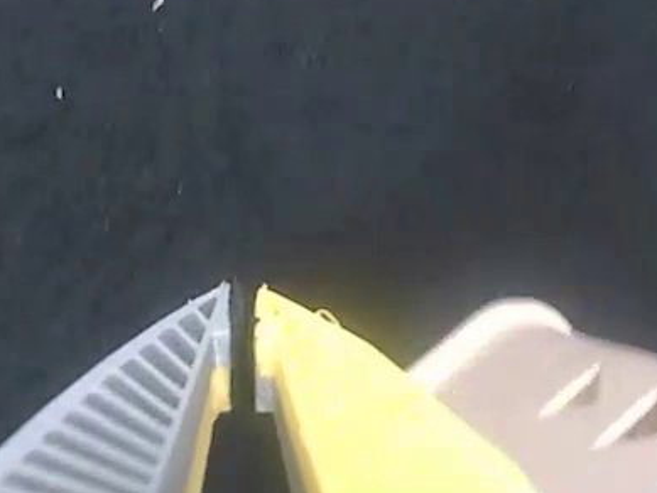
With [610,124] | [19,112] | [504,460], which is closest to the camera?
[504,460]

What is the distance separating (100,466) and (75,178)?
0.086 metres

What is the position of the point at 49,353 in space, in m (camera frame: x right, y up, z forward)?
(-0.060, -0.023, 0.168)

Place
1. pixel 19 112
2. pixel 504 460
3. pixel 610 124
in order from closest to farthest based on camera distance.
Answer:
pixel 504 460 → pixel 19 112 → pixel 610 124

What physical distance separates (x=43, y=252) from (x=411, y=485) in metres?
0.106

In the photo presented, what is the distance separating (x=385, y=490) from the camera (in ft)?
0.296

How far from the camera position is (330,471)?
3.69 inches

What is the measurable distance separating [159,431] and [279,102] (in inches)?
3.65

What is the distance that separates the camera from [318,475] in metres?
0.093

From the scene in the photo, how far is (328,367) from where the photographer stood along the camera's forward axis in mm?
118

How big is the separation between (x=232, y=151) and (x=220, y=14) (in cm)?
3.0

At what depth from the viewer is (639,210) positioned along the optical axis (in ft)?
0.650

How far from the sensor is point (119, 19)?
16.2cm

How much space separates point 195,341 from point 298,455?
0.089 feet

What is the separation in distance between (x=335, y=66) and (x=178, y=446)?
103 mm

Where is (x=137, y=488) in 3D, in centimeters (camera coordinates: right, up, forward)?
(-2.2, -2.8, 9.1)

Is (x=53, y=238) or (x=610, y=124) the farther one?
(x=610, y=124)

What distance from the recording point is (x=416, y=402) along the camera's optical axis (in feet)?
0.353

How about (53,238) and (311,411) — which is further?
(53,238)

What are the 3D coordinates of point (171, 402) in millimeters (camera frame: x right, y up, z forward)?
(-21, -21, 106)

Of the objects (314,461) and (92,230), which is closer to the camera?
(314,461)

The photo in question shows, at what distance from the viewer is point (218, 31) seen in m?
0.167

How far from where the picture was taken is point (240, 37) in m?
0.169
